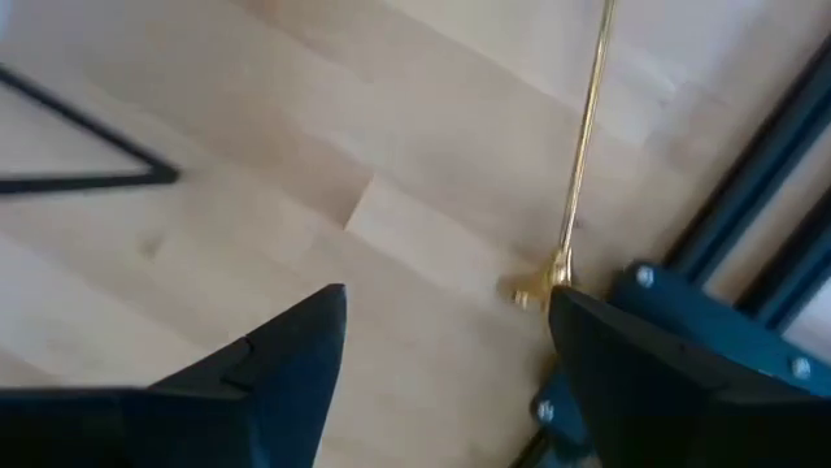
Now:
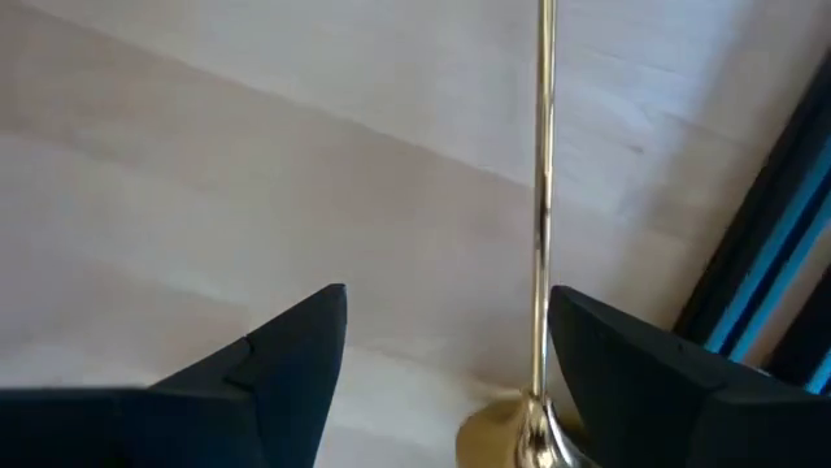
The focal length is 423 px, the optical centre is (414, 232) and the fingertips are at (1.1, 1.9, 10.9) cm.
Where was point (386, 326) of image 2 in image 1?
[463, 199]
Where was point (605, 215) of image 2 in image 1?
[634, 146]
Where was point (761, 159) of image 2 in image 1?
[757, 124]
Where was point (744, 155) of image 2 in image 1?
[743, 121]
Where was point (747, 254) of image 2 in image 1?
[736, 191]
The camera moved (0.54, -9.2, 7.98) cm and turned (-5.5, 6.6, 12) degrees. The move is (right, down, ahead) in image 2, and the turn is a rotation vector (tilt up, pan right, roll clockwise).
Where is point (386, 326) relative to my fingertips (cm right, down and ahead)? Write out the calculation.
Match in image 1: (463, 199)
Lens distortion: small
Corrected for the turn = (463, 199) rotated by (5.5, -6.6, -12) degrees = (402, 154)
Shift in y = 154 − 326 = -172 px
Pixels from centre = 154 − 232 = -78 px
Depth = (focal length × move down − pixels from centre × move ahead) / shift = (423 × (-9.2) − (-78) × 7.98) / (-172) = (-3891.6 − (-622.44)) / (-172) = -3269.16 / (-172) = 19.0 cm
Right of the camera = (x − centre x) × depth / focal length = (386 − 414) × 19.0 / 423 = -1.3 cm
Down from the camera = (y − centre y) × depth / focal length = (326 − 232) × 19.0 / 423 = 4.2 cm
Offset = (right, down, depth) − fingertips = (-1.3, 4.2, 19.0) − (1.1, 1.9, 10.9) = (-2.4, 2.3, 8.1) cm
If I closed now, would that point be between the fingertips? no
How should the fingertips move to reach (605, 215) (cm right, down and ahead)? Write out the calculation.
Match in image 1: (634, 146)
Lens distortion: small
Corrected for the turn = (634, 146) rotated by (5.5, -6.6, -12) degrees = (555, 70)
Shift in y = 70 − 215 = -145 px
Pixels from centre = 70 − 232 = -162 px
Depth = (focal length × move down − pixels from centre × move ahead) / shift = (423 × (-9.2) − (-162) × 7.98) / (-145) = (-3891.6 − (-1292.76)) / (-145) = -2598.84 / (-145) = 17.9 cm
Right of the camera = (x − centre x) × depth / focal length = (605 − 414) × 17.9 / 423 = 8.1 cm
Down from the camera = (y − centre y) × depth / focal length = (215 − 232) × 17.9 / 423 = -0.7 cm
Offset = (right, down, depth) − fingertips = (8.1, -0.7, 17.9) − (1.1, 1.9, 10.9) = (7.0, -2.6, 7.0) cm
If I closed now, would that point be between the fingertips? no
